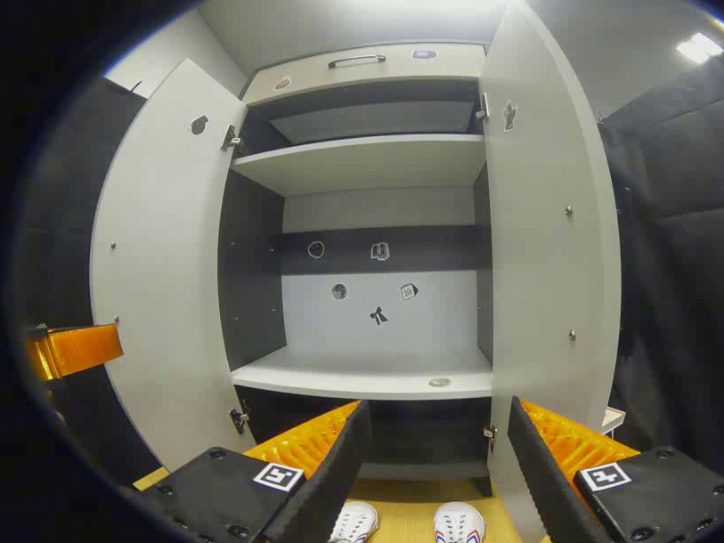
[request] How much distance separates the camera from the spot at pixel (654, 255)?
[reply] I'd estimate 548 mm.
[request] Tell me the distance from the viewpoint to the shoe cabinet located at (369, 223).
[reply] Around 702 mm.
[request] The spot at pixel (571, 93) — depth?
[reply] The camera is 112 mm from the spot at pixel (571, 93).
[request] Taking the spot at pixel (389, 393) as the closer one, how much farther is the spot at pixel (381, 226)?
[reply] Just about 312 mm.
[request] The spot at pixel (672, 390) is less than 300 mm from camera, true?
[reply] no
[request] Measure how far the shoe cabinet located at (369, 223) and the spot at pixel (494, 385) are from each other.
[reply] I'd say 510 mm.
